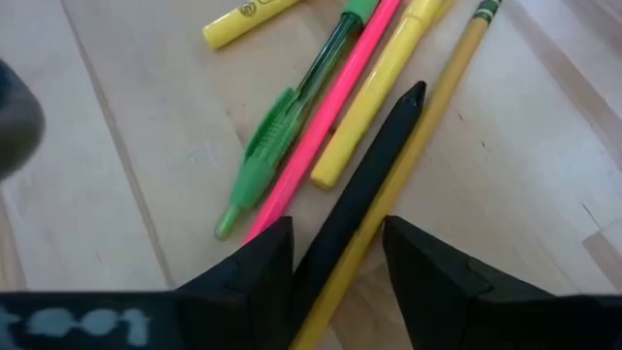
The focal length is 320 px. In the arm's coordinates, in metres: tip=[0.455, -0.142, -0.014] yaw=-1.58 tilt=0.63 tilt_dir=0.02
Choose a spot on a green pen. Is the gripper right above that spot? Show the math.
Green pen: at (282, 131)
Where the gripper would land: (342, 233)
Gap right in the image ~ -0.019 m
Gap up in the image ~ 0.031 m
Image right, in the arm's axes = (cos(yaw), sin(yaw)) = (cos(-1.58), sin(-1.58)) = (-0.009, -1.000)
Image up, in the arm's axes = (-sin(yaw), cos(yaw)) = (1.000, -0.009)
Move = gap right * image right + gap up * image up = -0.019 * (-0.009, -1.000) + 0.031 * (1.000, -0.009) = (0.031, 0.019) m
Goal = tip + move = (0.455, -0.142) + (0.031, 0.019) = (0.486, -0.123) m
Distance to move = sqrt(0.031**2 + 0.019**2) = 0.036 m
Lined up (within 0.02 m)? 0.036 >= 0.02, so no
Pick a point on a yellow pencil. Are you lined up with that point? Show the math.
Yellow pencil: at (427, 126)
Where the gripper would land: (342, 233)
Gap right in the image ~ 0.028 m
Gap up in the image ~ 0.031 m
Image right, in the arm's axes = (cos(yaw), sin(yaw)) = (cos(-1.58), sin(-1.58)) = (-0.009, -1.000)
Image up, in the arm's axes = (-sin(yaw), cos(yaw)) = (1.000, -0.009)
Move = gap right * image right + gap up * image up = 0.028 * (-0.009, -1.000) + 0.031 * (1.000, -0.009) = (0.031, -0.028) m
Goal = tip + move = (0.455, -0.142) + (0.031, -0.028) = (0.486, -0.170) m
Distance to move = sqrt(0.031**2 + (-0.028)**2) = 0.042 m
Lined up (within 0.02 m)? 0.042 >= 0.02, so no
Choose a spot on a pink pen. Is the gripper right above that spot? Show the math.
Pink pen: at (326, 122)
Where the gripper would land: (342, 233)
Gap right in the image ~ -0.005 m
Gap up in the image ~ 0.034 m
Image right, in the arm's axes = (cos(yaw), sin(yaw)) = (cos(-1.58), sin(-1.58)) = (-0.009, -1.000)
Image up, in the arm's axes = (-sin(yaw), cos(yaw)) = (1.000, -0.009)
Move = gap right * image right + gap up * image up = -0.005 * (-0.009, -1.000) + 0.034 * (1.000, -0.009) = (0.034, 0.005) m
Goal = tip + move = (0.455, -0.142) + (0.034, 0.005) = (0.489, -0.137) m
Distance to move = sqrt(0.034**2 + 0.005**2) = 0.034 m
Lined up (within 0.02 m)? 0.034 >= 0.02, so no
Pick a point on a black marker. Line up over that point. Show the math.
Black marker: at (374, 170)
Where the gripper would land: (342, 233)
Gap right in the image ~ 0.010 m
Gap up in the image ~ 0.017 m
Image right, in the arm's axes = (cos(yaw), sin(yaw)) = (cos(-1.58), sin(-1.58)) = (-0.009, -1.000)
Image up, in the arm's axes = (-sin(yaw), cos(yaw)) = (1.000, -0.009)
Move = gap right * image right + gap up * image up = 0.010 * (-0.009, -1.000) + 0.017 * (1.000, -0.009) = (0.017, -0.010) m
Goal = tip + move = (0.455, -0.142) + (0.017, -0.010) = (0.472, -0.152) m
Distance to move = sqrt(0.017**2 + (-0.010)**2) = 0.01972 m
Lined up already (within 0.02 m)? 0.01972 < 0.02, so yes
